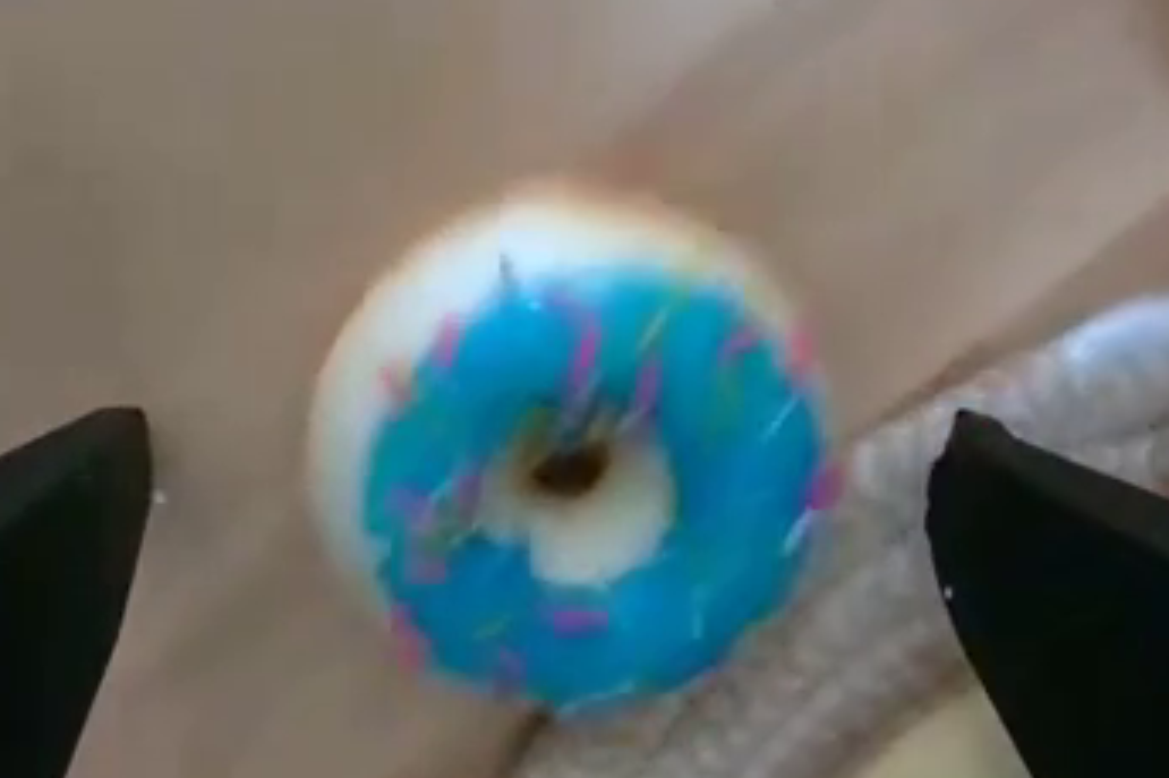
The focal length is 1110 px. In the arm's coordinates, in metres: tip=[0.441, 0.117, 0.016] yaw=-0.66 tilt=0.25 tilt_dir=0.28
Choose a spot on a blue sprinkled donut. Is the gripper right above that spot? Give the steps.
Blue sprinkled donut: pixel (576, 477)
Where the gripper would land: (556, 475)
Gap right in the image ≈ 0.001 m
Gap up in the image ≈ 0.000 m
Image right, in the arm's axes = (cos(yaw), sin(yaw)) = (cos(-0.66), sin(-0.66)) = (0.790, -0.613)
Image up, in the arm's axes = (-sin(yaw), cos(yaw)) = (0.613, 0.790)
Move = gap right × image right + gap up × image up = 0.001 × (0.790, -0.613) + 0.000 × (0.613, 0.790) = (0.001, -0.001) m
New position = tip + move = (0.441, 0.117) + (0.001, -0.001) = (0.442, 0.116) m
Distance to move = √(0.001² + (-0.001)²) = 0.001 m
Lined up (within 0.02 m)? 0.001 < 0.02, so yes
